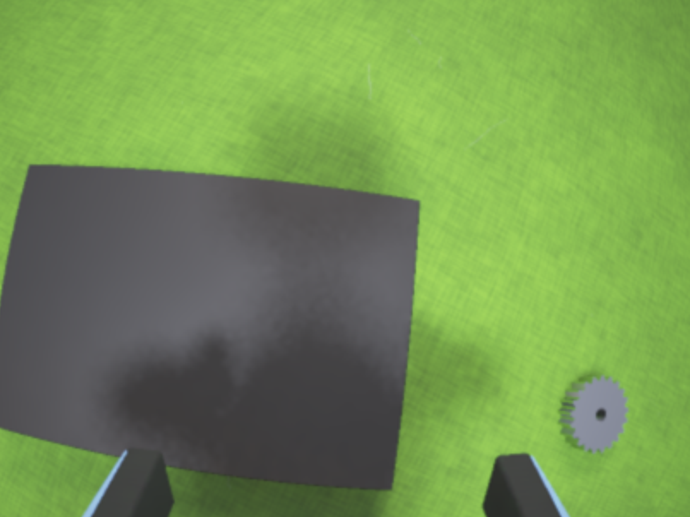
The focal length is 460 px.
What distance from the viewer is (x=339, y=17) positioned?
26.3 centimetres

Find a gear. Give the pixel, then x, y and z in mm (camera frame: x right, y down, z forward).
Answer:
(584, 418), at (132, 84, 216)

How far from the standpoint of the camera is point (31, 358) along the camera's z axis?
17.7 cm

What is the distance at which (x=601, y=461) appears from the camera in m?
0.23

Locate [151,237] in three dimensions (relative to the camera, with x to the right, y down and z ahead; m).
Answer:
(-0.087, -0.011, 0.196)

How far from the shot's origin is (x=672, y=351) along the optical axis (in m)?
0.25

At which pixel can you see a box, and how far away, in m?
(209,322), 0.192 m

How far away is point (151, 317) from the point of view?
0.19 metres

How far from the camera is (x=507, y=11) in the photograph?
28.3 cm

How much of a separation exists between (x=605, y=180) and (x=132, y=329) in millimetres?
285

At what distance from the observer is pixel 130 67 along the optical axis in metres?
0.24

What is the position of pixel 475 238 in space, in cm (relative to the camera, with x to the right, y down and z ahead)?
(7.0, -1.1, 24.3)

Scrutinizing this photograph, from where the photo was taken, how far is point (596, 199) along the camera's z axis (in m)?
0.26

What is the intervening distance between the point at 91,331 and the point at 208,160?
4.20 inches
